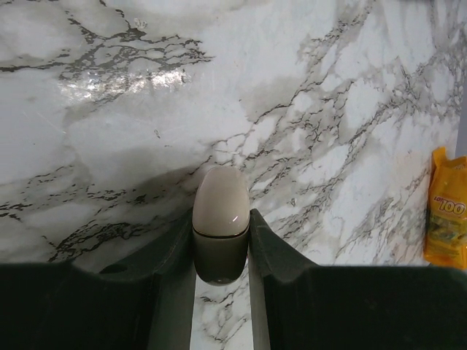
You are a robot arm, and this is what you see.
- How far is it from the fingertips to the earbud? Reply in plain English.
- 3.1 cm.
